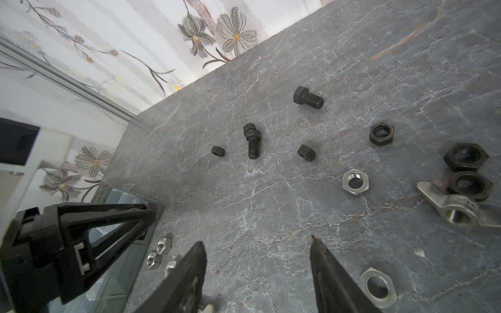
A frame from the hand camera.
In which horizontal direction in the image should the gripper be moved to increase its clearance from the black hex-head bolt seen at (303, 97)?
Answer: left
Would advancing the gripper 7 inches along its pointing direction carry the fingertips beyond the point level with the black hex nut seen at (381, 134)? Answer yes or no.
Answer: yes
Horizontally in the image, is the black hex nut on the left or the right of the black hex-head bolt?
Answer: right
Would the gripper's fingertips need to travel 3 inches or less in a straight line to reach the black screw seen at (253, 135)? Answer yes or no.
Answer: no
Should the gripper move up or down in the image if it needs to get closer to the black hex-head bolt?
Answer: up
